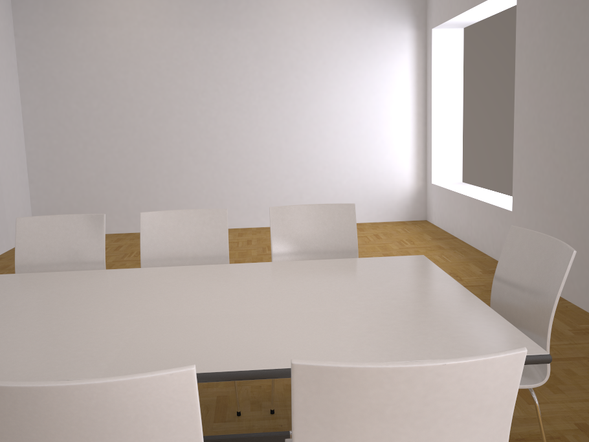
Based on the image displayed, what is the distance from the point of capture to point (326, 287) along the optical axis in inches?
91.8

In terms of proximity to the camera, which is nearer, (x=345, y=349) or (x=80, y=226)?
(x=345, y=349)

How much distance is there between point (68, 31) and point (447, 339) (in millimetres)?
6761

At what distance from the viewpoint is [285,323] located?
1.93 meters

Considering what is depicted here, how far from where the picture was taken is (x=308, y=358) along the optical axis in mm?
1644

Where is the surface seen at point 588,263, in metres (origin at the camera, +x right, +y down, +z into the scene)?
(2.03, 0.29, 4.02)

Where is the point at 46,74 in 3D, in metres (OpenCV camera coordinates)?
(-3.11, -1.84, 7.08)

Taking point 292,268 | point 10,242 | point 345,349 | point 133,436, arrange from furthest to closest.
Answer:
1. point 10,242
2. point 292,268
3. point 345,349
4. point 133,436

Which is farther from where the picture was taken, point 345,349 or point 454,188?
point 454,188

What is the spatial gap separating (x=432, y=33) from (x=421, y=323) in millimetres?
5995

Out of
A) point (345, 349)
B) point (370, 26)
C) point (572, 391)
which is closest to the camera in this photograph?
point (345, 349)

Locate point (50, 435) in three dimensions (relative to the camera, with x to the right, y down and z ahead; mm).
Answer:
(-484, 424, 1139)

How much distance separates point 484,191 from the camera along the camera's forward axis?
6476mm

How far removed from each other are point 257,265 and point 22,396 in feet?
5.46

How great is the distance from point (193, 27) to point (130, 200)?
236 cm

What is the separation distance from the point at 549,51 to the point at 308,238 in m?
2.62

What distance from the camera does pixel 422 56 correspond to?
7.38 meters

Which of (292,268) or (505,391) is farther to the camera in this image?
(292,268)

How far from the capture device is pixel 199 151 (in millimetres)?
7378

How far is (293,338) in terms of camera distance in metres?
1.80

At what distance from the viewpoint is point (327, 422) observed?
120 centimetres

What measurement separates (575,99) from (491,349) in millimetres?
3020

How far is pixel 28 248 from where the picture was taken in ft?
9.97
